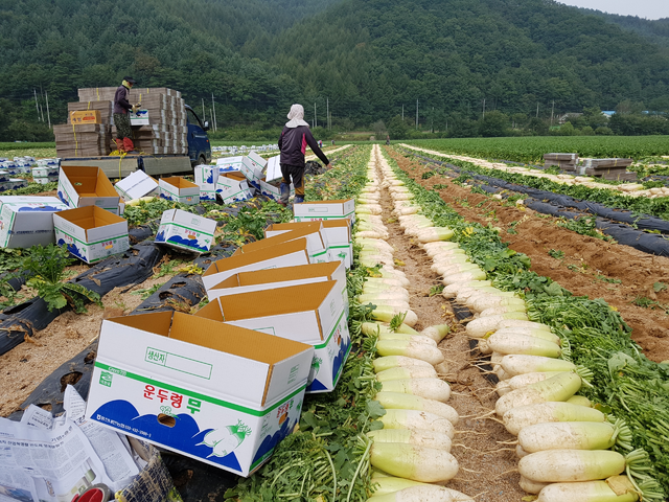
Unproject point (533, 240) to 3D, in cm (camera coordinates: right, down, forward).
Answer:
(330, -18, 646)

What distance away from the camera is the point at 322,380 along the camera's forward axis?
2.34 meters

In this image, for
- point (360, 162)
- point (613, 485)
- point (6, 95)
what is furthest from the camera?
point (6, 95)

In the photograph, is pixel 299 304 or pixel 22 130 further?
pixel 22 130

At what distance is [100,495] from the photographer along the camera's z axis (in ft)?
5.47

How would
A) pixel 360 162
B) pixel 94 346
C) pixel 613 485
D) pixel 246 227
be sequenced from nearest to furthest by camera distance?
pixel 613 485 < pixel 94 346 < pixel 246 227 < pixel 360 162

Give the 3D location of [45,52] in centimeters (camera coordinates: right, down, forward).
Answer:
(-5220, -3577, 7050)

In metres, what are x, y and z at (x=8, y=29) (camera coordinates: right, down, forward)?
(-63.76, -43.29, 76.44)

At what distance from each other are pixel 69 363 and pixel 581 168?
53.5 feet

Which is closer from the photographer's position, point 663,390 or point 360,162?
point 663,390

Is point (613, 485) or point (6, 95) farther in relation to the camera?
point (6, 95)

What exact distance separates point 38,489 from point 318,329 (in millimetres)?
1459

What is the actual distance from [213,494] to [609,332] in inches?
124

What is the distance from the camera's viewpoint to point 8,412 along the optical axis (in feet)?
8.82

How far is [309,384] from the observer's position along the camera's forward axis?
2.35 meters

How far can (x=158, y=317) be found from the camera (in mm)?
2244

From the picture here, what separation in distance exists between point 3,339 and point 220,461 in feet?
9.62

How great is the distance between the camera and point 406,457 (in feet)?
6.93

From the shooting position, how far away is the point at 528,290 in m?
4.15

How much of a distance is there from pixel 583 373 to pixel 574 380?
14cm

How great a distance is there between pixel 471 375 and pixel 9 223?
6029 mm

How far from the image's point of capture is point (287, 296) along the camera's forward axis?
2715 millimetres

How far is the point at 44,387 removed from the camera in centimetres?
261
